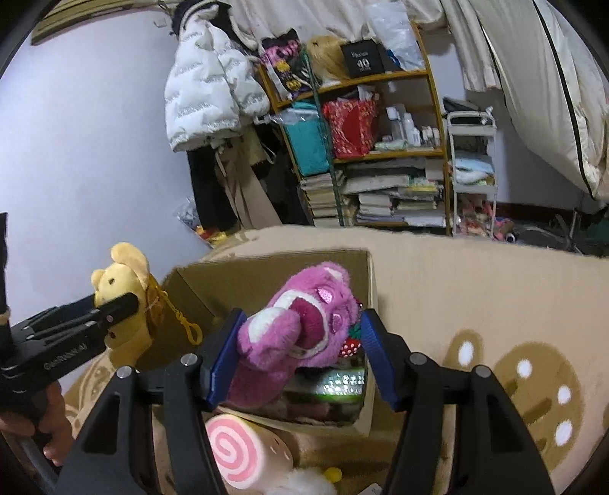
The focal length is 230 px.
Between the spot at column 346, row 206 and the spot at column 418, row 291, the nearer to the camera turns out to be the spot at column 418, row 291.
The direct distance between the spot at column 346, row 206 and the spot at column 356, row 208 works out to 8.4 centimeters.
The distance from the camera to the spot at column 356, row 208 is 110.1 centimeters.
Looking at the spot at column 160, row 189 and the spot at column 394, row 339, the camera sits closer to the spot at column 394, row 339.
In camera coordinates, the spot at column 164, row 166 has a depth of 107.7 centimeters.
